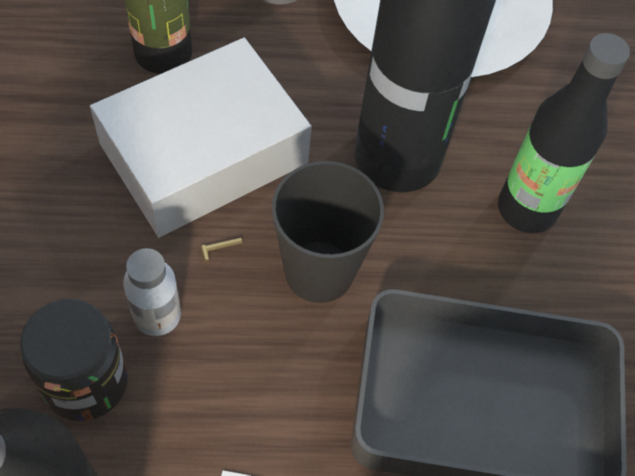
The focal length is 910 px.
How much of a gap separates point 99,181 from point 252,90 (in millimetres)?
170

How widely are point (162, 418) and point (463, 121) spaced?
0.42 meters

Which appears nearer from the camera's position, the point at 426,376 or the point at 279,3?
the point at 426,376

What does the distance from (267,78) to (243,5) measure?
16.3 cm

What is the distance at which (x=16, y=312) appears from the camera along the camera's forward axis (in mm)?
795

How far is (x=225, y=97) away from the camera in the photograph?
84.3 cm

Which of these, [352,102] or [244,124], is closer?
[244,124]

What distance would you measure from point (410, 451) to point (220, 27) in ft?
1.60

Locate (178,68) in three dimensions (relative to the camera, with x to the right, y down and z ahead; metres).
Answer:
(-0.131, -0.160, 0.856)

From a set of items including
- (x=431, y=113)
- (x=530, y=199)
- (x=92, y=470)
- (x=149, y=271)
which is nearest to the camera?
(x=92, y=470)

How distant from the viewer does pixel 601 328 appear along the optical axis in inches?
30.64

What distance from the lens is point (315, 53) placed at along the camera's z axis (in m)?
0.95

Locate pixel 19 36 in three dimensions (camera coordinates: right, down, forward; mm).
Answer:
(-309, -209, 942)

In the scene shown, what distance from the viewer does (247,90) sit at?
2.782 ft

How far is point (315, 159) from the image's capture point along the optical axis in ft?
2.92

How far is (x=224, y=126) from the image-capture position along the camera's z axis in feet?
2.71

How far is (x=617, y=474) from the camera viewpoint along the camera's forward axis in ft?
2.38
